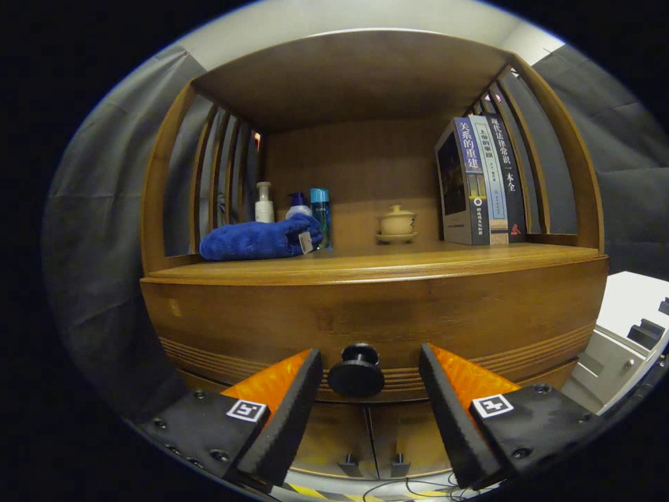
Say the depth of the blue cloth at column 259, row 238. Answer in inches. Answer in a sentence. Answer: That's 13.3 in.
Which is farther from the spot the photo was taken from, the wooden cabinet at column 371, row 314 or the small lidded teacup at column 396, row 224? Answer in a sentence. Answer: The small lidded teacup, it's more distant.
If you measured from the camera, would the spot at column 210, row 216 or the spot at column 332, row 194 be closer? Answer in a sentence. Answer: Pretty sure it's the spot at column 210, row 216.
